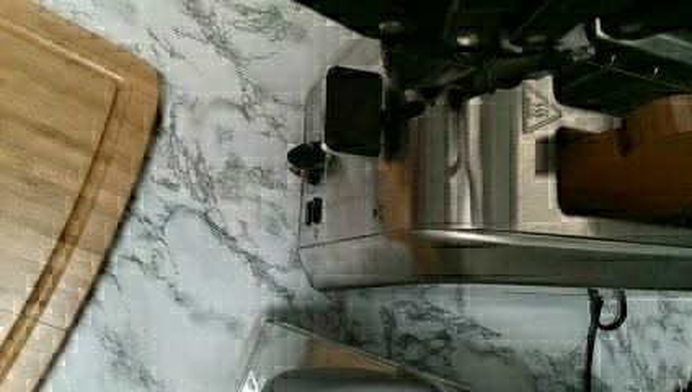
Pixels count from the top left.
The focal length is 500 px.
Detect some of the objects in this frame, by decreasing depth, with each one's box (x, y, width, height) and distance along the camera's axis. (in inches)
1. wooden cutting board: [0, 0, 158, 390], 11.9 in
2. clear plastic tray: [237, 320, 233, 72], 10.8 in
3. silver toaster: [292, 38, 400, 251], 8.3 in

